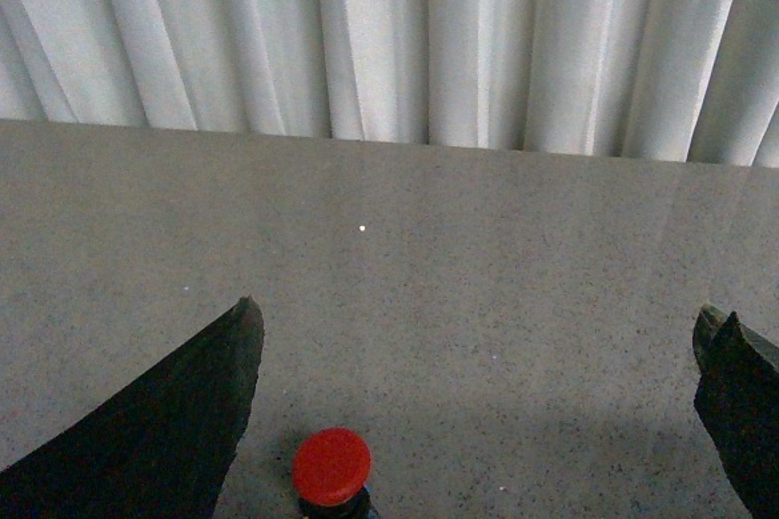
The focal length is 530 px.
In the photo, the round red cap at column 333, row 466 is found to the left of the gripper.
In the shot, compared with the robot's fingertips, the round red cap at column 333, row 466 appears lower.
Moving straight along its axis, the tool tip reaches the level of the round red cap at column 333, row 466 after 79 mm.
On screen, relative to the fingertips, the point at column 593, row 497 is lower.
